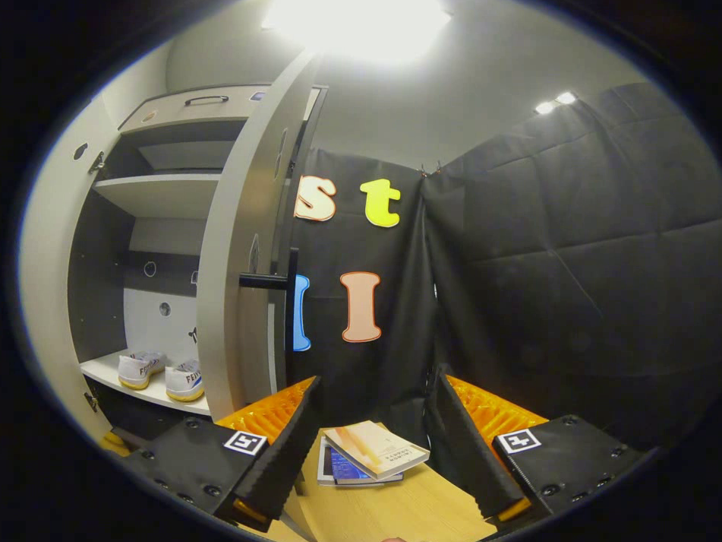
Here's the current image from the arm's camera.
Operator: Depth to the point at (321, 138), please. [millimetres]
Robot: approximately 1099 mm
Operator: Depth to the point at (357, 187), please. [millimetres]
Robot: approximately 1075 mm
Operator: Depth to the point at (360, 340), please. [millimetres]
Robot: approximately 963 mm
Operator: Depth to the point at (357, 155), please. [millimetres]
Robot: approximately 1115 mm
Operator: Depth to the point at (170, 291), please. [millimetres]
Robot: approximately 509 mm
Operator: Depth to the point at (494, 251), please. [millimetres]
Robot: approximately 704 mm
